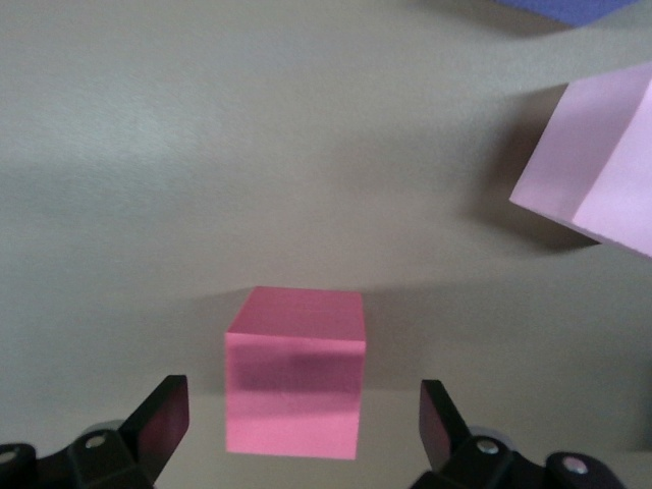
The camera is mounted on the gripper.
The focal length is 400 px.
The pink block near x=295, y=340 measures 58 mm across.
